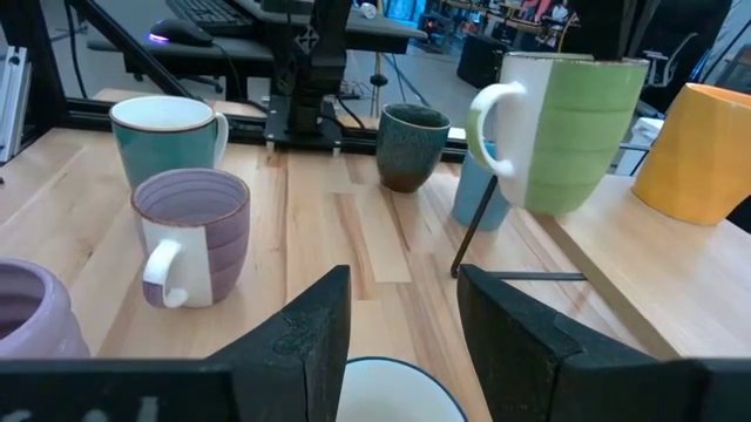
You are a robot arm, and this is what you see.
- If the gripper swept sideways toward the white handle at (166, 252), which of its sides, left or right, would the gripper reach last, as seen from the camera?
- left
- Would it be wrong to say the white handle is in the left half of the picture?
- no
- Would a coin placed midway between the green mug at (170, 129) and the blue mug at (475, 176) be on the left of the blue mug at (475, 176) in the photo?
- yes
- To tow the green mug at (170, 129) toward the nearer side edge of the picture, do you pull it right?
- no
